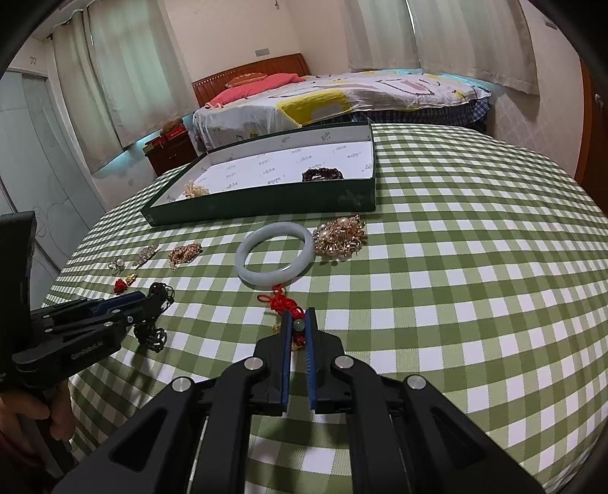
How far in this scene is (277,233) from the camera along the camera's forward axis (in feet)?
0.70

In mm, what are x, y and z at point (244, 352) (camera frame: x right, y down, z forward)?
(-33, 59, 139)

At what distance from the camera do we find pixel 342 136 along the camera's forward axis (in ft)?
1.11

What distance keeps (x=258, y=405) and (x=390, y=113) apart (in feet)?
2.82

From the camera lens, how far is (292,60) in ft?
6.61

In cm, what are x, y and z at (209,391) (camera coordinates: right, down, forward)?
(-2.9, 4.4, 6.6)

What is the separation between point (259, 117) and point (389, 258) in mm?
645

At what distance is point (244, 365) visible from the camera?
0.239ft

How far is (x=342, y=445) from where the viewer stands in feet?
0.28

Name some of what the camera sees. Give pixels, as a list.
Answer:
- gold coin (276, 329)

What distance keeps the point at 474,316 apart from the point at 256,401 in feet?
0.44

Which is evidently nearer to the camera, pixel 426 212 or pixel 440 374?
pixel 440 374

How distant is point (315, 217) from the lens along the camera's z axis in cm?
22.1

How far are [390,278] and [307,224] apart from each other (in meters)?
0.10

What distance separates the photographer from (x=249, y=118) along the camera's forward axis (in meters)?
0.67

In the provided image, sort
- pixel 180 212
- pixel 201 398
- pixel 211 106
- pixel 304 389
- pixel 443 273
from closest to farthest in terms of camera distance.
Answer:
pixel 201 398 → pixel 304 389 → pixel 443 273 → pixel 180 212 → pixel 211 106

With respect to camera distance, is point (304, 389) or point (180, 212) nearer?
point (304, 389)

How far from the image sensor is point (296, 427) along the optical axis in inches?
3.90
